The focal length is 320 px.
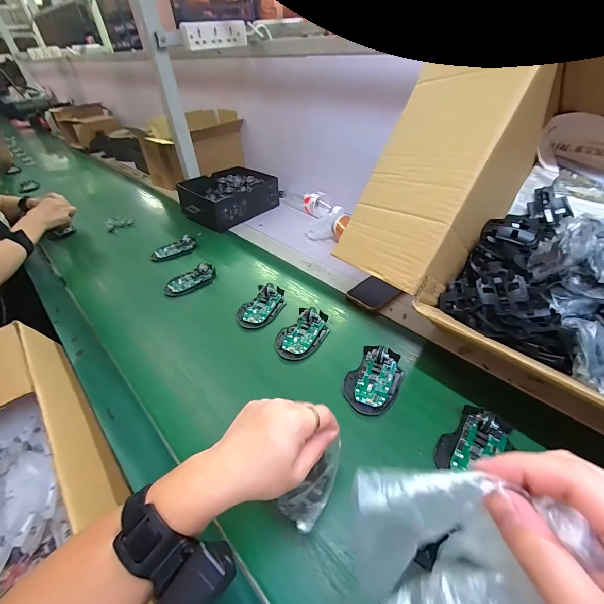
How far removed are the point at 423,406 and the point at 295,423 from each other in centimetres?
24.5

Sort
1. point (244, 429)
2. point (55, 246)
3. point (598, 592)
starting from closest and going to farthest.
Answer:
point (598, 592) → point (244, 429) → point (55, 246)

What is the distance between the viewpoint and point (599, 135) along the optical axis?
18.25 inches

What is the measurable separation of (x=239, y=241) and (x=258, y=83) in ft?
1.574

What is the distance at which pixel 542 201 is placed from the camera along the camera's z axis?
1.619 feet

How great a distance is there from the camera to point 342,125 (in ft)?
2.658

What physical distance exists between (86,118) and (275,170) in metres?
1.351

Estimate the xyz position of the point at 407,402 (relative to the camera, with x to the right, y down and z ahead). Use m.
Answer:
(0.154, 0.147, 0.460)

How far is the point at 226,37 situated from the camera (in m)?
0.769

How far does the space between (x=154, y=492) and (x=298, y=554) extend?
16.8 cm

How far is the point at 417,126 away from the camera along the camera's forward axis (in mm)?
444

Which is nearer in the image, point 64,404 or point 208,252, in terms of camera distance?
point 64,404

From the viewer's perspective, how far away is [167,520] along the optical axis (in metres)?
0.249

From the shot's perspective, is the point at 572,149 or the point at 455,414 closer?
the point at 455,414

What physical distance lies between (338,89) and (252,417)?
0.794 meters

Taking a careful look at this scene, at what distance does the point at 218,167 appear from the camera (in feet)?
3.223

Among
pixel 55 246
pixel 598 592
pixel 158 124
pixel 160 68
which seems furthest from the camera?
pixel 158 124

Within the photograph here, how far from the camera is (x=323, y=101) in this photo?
810mm

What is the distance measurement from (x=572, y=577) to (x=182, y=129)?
1010 mm

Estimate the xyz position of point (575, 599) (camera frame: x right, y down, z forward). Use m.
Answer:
(0.119, 0.130, 0.138)

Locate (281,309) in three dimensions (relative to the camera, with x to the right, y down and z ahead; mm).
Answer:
(-40, 14, 601)

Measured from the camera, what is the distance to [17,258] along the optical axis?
2.275 feet
